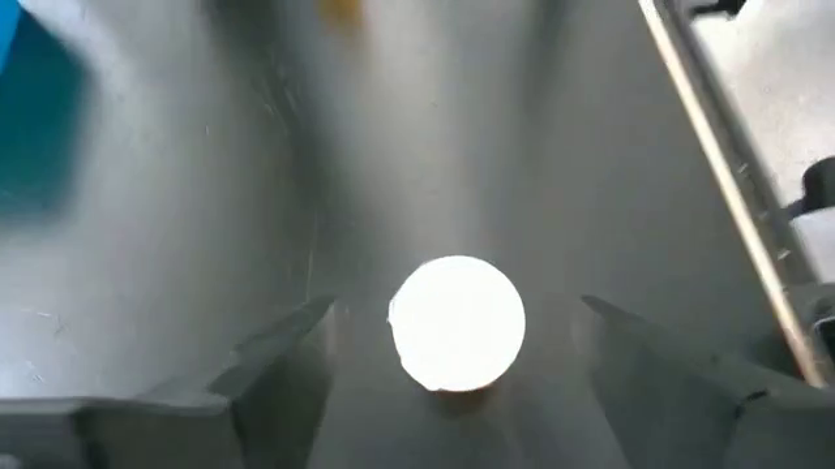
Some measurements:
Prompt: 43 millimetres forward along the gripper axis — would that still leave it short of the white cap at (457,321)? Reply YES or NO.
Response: NO

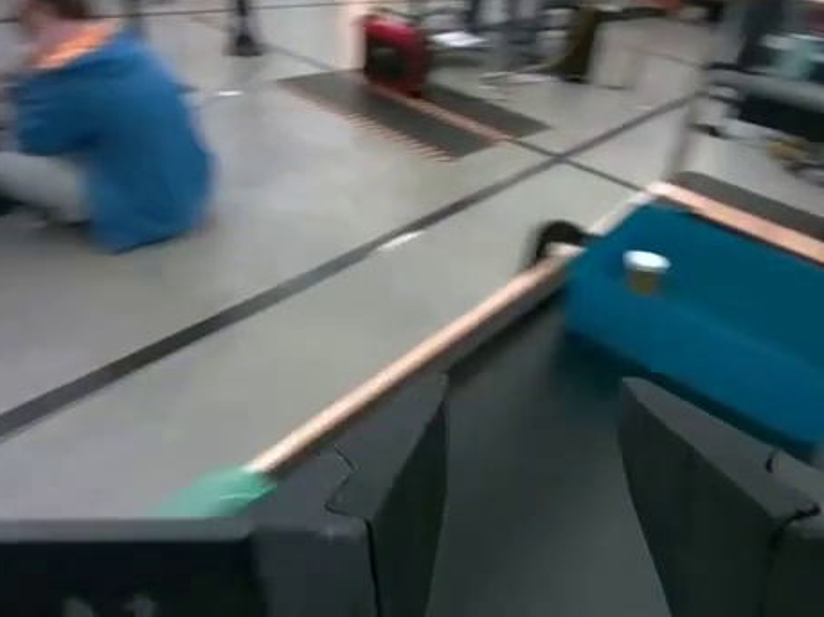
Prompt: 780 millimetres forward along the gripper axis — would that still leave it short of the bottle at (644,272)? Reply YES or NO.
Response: NO

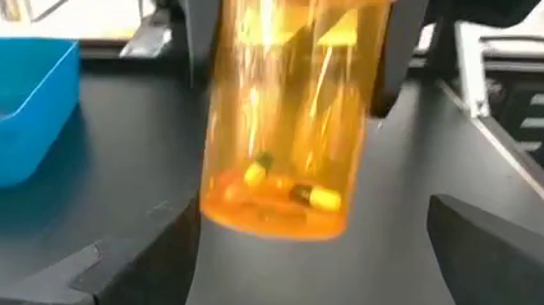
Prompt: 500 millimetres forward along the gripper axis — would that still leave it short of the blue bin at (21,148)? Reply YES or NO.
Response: NO

